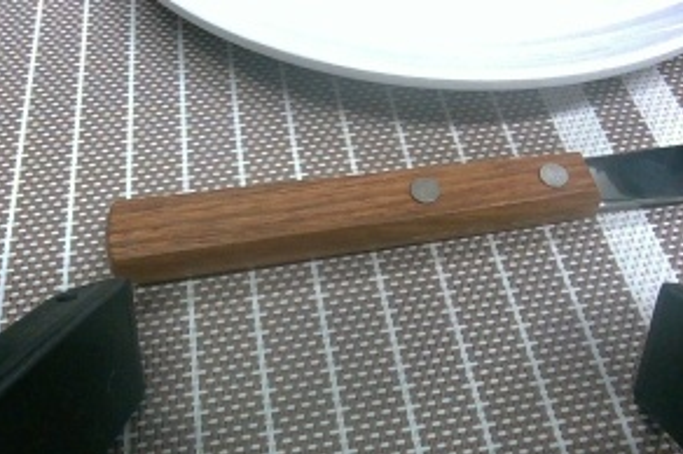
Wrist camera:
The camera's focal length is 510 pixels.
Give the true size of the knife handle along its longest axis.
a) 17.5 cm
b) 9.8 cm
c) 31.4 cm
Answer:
b
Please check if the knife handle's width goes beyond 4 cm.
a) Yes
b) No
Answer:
b
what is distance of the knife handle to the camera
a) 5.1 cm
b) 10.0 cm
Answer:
b
